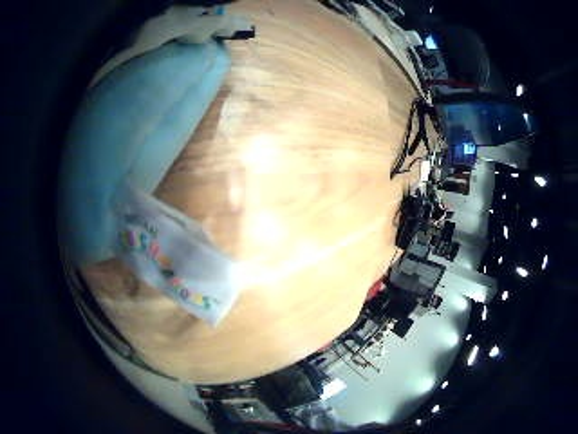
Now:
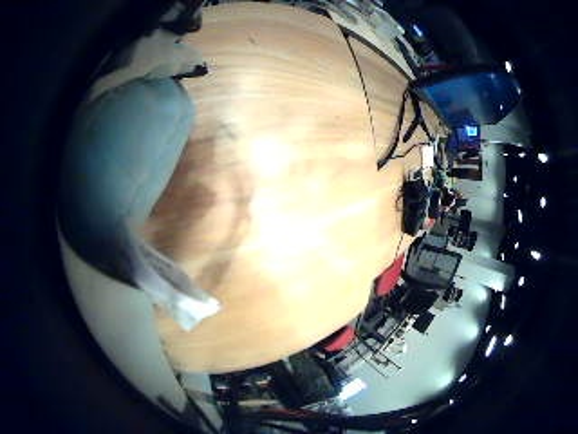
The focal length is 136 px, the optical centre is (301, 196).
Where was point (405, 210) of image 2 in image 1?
[401, 225]
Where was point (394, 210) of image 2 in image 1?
[390, 224]
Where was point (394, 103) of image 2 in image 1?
[403, 114]
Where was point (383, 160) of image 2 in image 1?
[391, 172]
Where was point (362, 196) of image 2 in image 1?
[371, 217]
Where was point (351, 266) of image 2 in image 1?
[348, 290]
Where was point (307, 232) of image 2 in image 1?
[309, 263]
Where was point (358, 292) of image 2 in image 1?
[350, 310]
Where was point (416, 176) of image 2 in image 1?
[417, 192]
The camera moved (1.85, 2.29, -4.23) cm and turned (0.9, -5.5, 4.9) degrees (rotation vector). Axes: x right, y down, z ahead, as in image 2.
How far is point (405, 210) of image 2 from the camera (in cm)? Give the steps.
Same point in image 1: (401, 225)
Lens distortion: too large to triangulate
Estimated depth: about 37.3 cm
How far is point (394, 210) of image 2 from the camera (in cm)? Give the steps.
Same point in image 1: (390, 224)
Lens distortion: too large to triangulate
Estimated depth: about 35.6 cm
